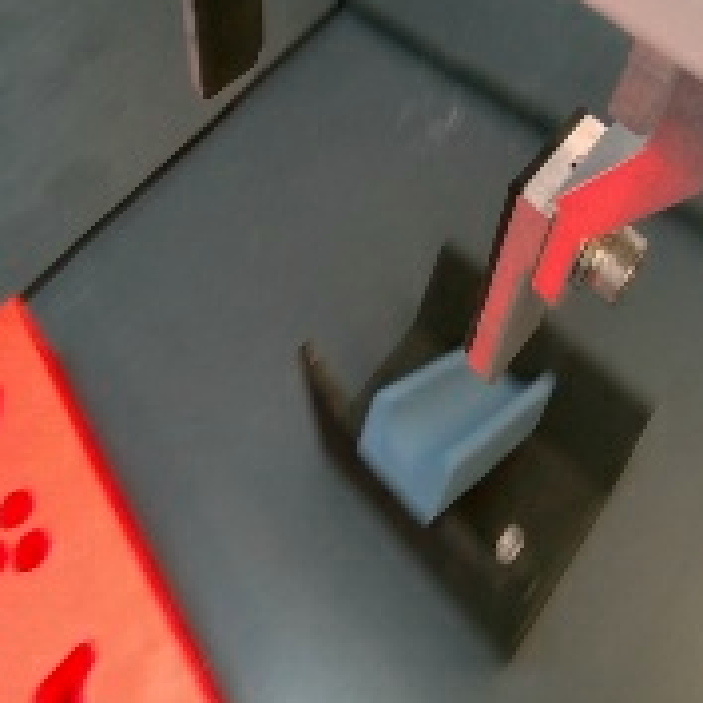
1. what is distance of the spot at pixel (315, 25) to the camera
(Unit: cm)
48.9 cm.
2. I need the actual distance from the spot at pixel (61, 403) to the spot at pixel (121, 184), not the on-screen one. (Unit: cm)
16.0 cm or so.
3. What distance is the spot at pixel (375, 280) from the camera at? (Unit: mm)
That's 383 mm.
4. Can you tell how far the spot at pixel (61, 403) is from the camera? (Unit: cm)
Maybe 30.6 cm.
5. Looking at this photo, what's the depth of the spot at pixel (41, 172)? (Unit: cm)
Roughly 39.9 cm from the viewpoint.
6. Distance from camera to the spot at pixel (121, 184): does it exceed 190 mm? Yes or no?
yes
